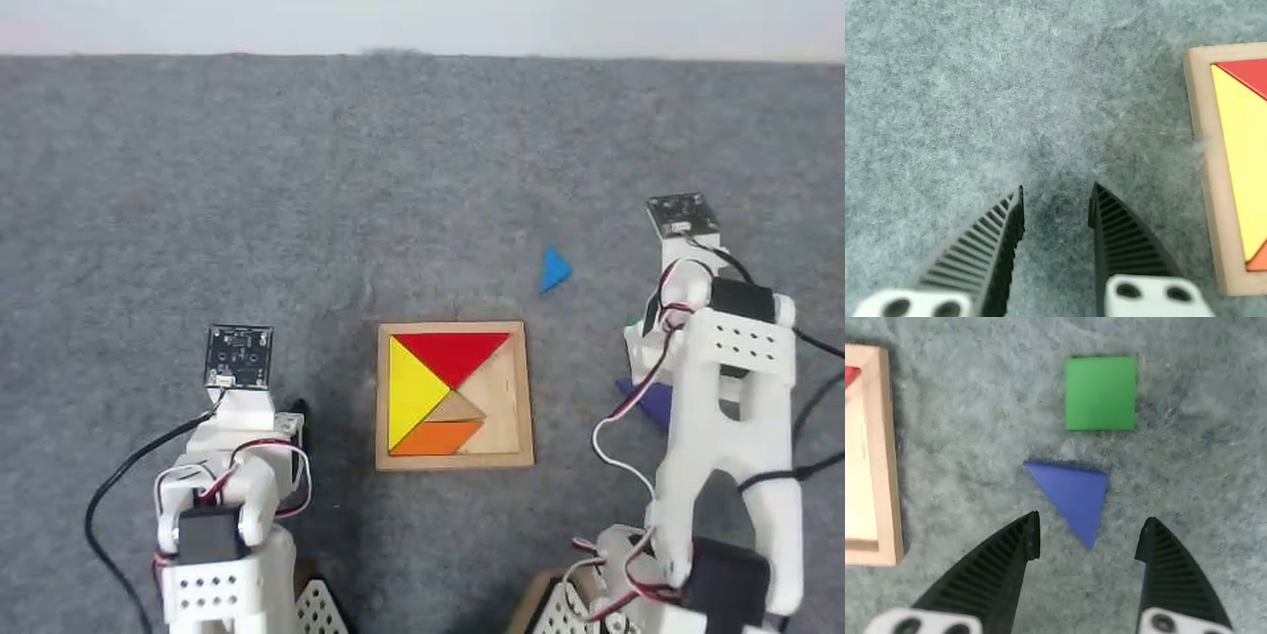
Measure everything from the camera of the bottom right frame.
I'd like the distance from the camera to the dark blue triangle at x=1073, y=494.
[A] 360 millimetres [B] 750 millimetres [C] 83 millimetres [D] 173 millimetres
[D] 173 millimetres
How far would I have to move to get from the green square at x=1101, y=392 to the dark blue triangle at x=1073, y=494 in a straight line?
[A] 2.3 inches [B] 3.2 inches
[A] 2.3 inches
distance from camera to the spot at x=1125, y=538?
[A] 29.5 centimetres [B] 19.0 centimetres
[B] 19.0 centimetres
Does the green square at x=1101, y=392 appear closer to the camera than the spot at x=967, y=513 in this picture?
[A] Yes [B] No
[A] Yes
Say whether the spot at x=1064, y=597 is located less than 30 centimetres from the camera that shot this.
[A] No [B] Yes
[B] Yes
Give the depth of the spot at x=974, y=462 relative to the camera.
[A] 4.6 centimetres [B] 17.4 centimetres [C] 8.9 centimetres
[B] 17.4 centimetres
